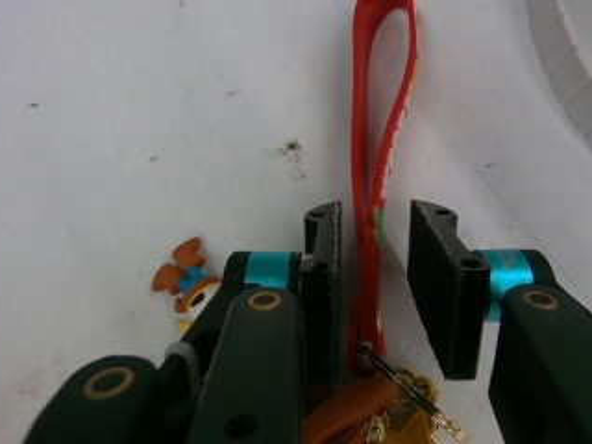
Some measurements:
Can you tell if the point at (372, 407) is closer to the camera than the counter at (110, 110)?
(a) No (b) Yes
b
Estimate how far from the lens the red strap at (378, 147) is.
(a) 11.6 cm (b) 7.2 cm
a
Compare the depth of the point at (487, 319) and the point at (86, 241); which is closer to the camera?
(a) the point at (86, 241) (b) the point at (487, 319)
b
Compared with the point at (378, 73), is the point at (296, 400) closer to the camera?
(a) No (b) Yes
b
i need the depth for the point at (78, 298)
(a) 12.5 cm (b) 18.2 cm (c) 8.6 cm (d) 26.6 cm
a
